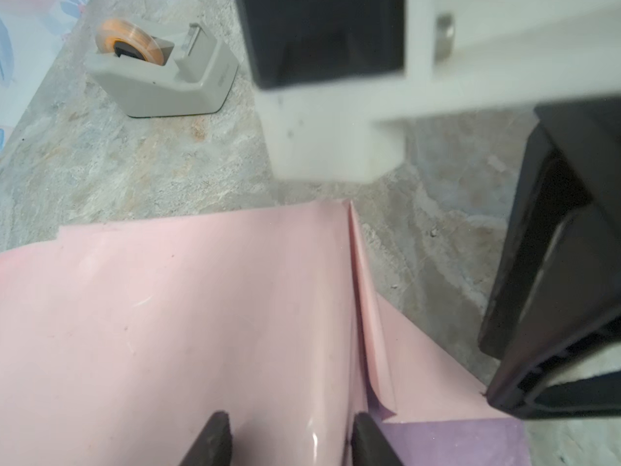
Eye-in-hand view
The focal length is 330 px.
A string stretched from point x=514, y=359 to point x=133, y=307 would measure 13 centimeters.
The distance from the camera to point x=133, y=307 is 13 centimeters.
In camera coordinates, point x=42, y=373 has a depth of 13 centimeters.
The straight-line distance between point x=42, y=373 and point x=34, y=127 is 35 centimeters.
Out of point x=195, y=309 and point x=205, y=450, the one further from the camera is point x=195, y=309.
Between point x=205, y=450 and point x=195, y=309, the distance is 5 centimeters.
From the viewpoint, point x=34, y=127 is farther than point x=514, y=359 by approximately 27 centimeters.
